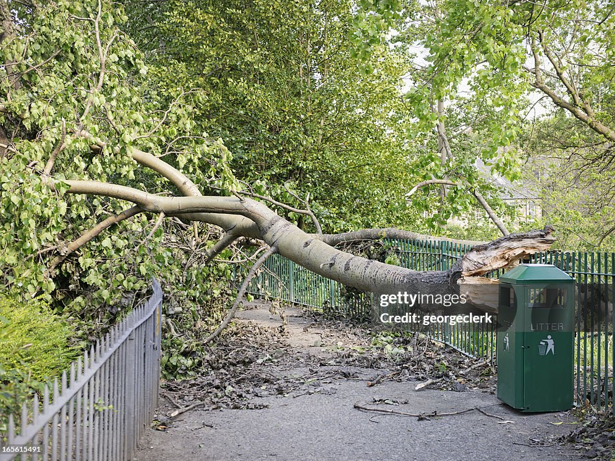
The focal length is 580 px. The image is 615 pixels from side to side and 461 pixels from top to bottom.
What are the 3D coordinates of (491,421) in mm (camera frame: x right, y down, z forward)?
(1933, 2001, 6050)

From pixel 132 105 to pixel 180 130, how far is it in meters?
2.07

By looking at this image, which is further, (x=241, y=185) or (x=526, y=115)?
(x=526, y=115)

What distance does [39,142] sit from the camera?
748 centimetres

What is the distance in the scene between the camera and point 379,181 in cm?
1723

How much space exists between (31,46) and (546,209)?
51.1 feet

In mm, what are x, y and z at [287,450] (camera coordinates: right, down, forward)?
(-188, 2022, 5309)

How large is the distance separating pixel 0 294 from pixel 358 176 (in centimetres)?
1247

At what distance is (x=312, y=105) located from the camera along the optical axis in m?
16.0

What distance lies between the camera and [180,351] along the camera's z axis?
7829 millimetres

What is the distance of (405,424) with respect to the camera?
5.99 m

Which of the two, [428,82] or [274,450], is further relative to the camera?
[428,82]

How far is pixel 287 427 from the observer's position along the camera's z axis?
590 cm

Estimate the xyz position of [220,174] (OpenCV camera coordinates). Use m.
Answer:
(-1.32, -0.85, 8.75)

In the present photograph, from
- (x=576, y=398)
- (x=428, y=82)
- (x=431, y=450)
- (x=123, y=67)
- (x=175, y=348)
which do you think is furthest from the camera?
(x=123, y=67)

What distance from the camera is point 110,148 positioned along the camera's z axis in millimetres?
7554

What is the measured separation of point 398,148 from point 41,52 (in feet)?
37.4

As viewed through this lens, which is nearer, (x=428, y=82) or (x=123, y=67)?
(x=428, y=82)

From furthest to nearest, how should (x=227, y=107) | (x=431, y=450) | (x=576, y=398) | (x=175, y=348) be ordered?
(x=227, y=107) → (x=175, y=348) → (x=576, y=398) → (x=431, y=450)

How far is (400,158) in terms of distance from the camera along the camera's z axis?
17742mm

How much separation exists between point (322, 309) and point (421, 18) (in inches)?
439

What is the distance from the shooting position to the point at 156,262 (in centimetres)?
822

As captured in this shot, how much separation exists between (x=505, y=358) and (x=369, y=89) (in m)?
11.3
